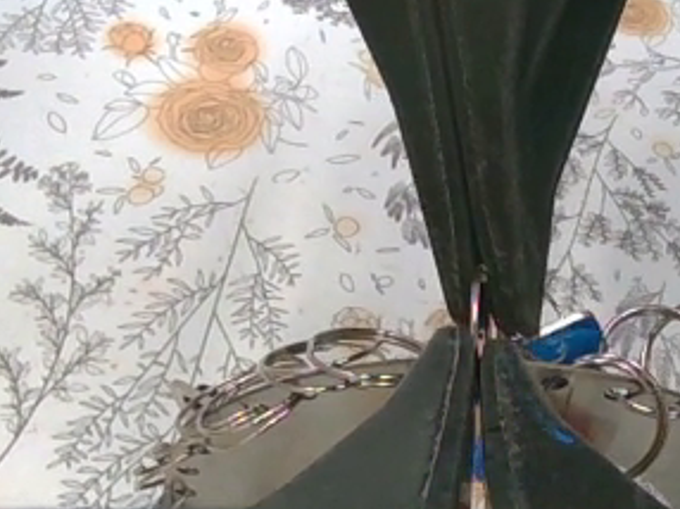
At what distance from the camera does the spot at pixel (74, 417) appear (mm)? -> Close to 306 mm.
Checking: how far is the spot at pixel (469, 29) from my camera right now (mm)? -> 135 mm.
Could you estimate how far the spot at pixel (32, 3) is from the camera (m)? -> Roughly 0.421 m from the viewpoint.
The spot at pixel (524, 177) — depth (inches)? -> It's roughly 5.7 in from the lens.
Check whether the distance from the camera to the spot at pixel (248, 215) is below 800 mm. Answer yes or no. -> yes
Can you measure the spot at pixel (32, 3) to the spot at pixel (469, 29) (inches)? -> Roughly 13.0 in in a straight line.
